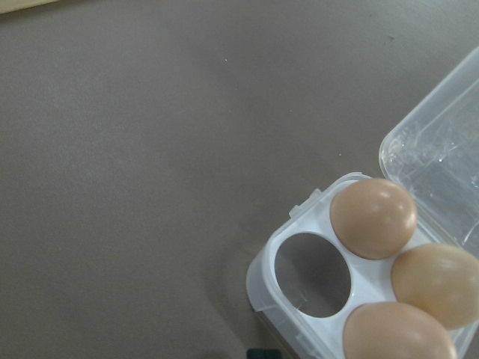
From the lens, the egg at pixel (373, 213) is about 16.8 centimeters away.
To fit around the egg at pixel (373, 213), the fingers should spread 4.1 centimeters.
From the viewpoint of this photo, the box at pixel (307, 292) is 19.6 centimeters away.
